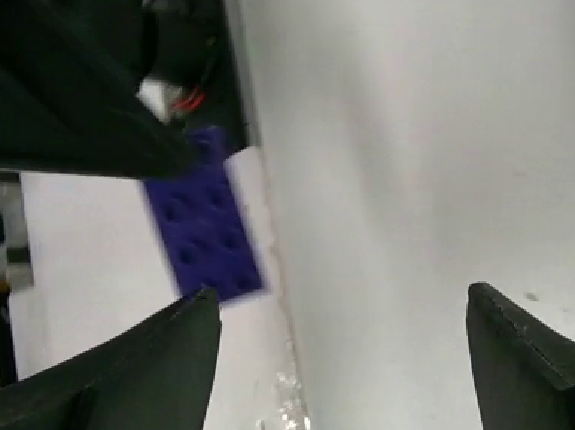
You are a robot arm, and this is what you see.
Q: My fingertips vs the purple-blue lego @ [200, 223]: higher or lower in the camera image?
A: Lower
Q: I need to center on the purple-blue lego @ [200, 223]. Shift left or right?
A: Left
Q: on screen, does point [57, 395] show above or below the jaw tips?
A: Below
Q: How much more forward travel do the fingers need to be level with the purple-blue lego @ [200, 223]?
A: 5.1 cm
